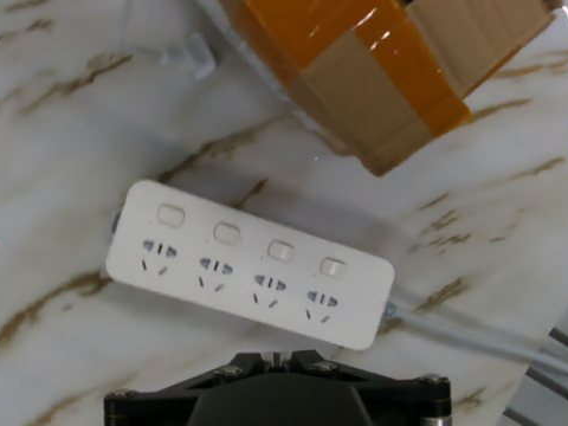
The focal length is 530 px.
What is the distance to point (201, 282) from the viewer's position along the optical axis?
391mm

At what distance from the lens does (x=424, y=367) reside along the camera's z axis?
45.3 centimetres

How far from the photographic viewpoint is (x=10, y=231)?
397 millimetres

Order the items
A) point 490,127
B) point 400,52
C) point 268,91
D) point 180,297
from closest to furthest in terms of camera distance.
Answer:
1. point 400,52
2. point 180,297
3. point 268,91
4. point 490,127

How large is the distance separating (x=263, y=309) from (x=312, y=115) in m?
0.157

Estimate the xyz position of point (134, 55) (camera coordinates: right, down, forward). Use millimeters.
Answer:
(-112, -118, 402)

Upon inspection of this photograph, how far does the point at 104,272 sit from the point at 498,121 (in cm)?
34.1

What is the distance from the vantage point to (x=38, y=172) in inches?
15.64

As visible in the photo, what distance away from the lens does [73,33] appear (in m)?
0.394

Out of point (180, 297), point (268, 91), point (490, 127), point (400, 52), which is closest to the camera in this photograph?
point (400, 52)

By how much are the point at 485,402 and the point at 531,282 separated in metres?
0.112

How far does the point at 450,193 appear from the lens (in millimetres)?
446

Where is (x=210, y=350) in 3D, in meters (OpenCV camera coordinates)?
(-0.059, 0.110, 0.425)

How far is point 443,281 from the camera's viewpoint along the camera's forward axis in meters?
0.450

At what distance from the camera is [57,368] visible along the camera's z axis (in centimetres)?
40.9

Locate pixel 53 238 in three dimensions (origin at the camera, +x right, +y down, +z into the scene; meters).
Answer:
(-0.173, 0.019, 0.402)

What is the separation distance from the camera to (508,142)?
45.0cm

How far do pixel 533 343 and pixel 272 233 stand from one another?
0.255 m

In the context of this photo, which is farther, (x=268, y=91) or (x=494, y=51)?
(x=268, y=91)

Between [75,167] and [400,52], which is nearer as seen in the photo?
[400,52]

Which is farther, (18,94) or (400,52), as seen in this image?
(18,94)

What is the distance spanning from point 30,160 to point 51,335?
0.435ft

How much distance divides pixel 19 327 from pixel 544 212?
1.424 feet
